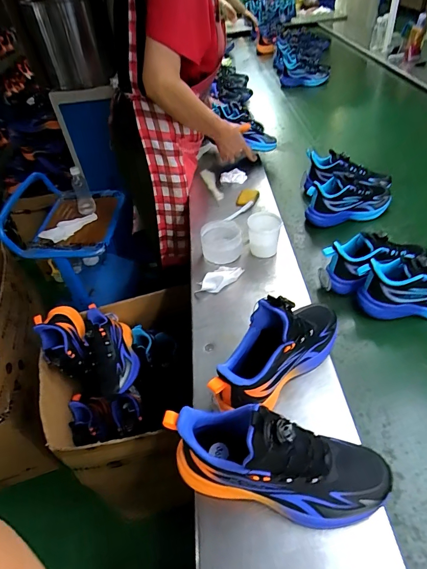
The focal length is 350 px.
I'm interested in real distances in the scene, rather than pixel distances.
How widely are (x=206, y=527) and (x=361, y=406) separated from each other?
293 millimetres

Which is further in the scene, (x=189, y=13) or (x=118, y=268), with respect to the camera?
(x=118, y=268)

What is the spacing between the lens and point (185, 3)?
740 mm

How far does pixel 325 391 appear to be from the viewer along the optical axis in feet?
1.890

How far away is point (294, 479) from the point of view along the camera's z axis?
40.3cm

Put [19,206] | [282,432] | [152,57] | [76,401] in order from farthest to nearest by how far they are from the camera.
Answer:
1. [19,206]
2. [76,401]
3. [152,57]
4. [282,432]

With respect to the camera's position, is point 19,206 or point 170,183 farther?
point 19,206

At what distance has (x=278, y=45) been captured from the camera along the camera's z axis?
78.09 inches

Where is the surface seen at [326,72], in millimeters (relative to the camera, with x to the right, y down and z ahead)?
(538, -1014, 1695)

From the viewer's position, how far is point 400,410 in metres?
0.555

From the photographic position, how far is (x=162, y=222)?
109.6 cm

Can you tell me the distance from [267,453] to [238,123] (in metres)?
0.922

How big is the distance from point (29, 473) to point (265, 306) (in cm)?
108.3

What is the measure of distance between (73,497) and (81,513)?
0.056 m

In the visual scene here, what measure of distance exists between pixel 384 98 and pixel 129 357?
5.774ft

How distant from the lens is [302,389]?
57.2cm

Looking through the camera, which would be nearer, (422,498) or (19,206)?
(422,498)

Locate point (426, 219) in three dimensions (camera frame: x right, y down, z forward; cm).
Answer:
(54.8, -16.6, 91.3)

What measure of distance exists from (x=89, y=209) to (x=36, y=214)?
50.2 centimetres

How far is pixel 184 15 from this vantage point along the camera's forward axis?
758mm

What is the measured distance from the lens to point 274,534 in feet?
1.439

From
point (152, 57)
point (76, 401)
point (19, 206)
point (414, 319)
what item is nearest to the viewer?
point (414, 319)

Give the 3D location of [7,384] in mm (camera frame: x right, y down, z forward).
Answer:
(-572, 277, 985)
